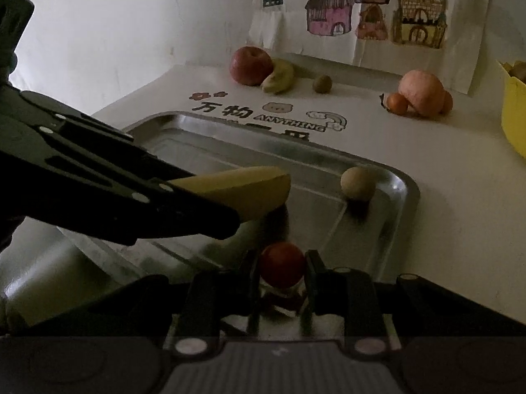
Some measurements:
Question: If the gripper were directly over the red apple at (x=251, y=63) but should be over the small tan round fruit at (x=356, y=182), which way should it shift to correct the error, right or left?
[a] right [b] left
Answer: [a] right

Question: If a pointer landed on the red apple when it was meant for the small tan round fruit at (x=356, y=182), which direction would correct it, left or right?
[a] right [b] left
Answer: [a] right

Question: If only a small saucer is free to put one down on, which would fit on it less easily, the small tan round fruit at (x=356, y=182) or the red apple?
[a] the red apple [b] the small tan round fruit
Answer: [a] the red apple

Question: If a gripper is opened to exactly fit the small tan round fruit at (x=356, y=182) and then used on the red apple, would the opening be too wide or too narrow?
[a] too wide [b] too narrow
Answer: [b] too narrow

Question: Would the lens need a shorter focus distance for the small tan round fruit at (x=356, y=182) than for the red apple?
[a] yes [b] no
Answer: [a] yes

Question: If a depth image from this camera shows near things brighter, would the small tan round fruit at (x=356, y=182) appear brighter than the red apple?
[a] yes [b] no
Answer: [a] yes

